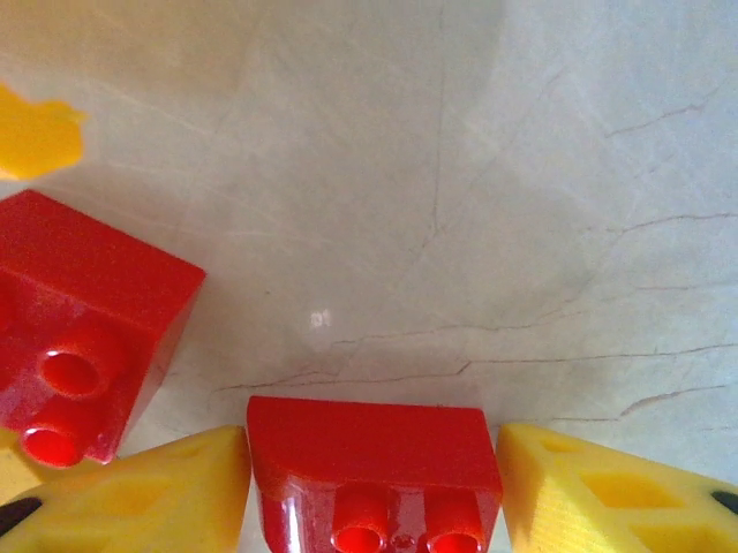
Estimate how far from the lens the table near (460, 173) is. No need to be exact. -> 7 cm
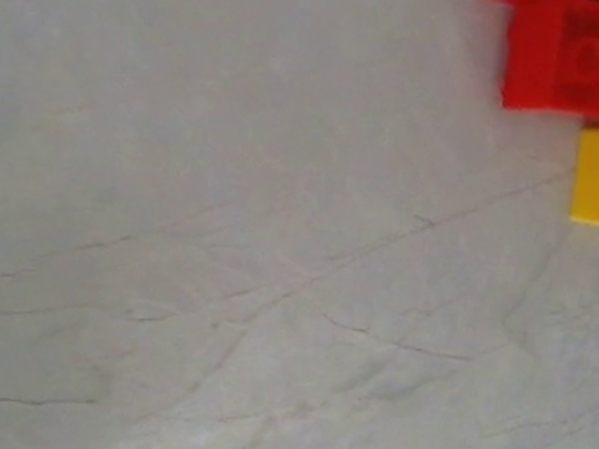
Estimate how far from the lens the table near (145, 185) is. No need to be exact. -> 18 cm
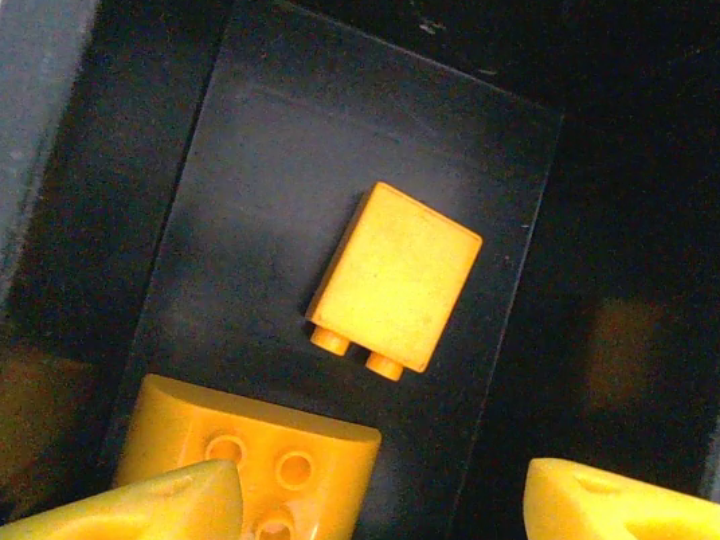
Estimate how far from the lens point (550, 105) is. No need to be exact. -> 15 cm
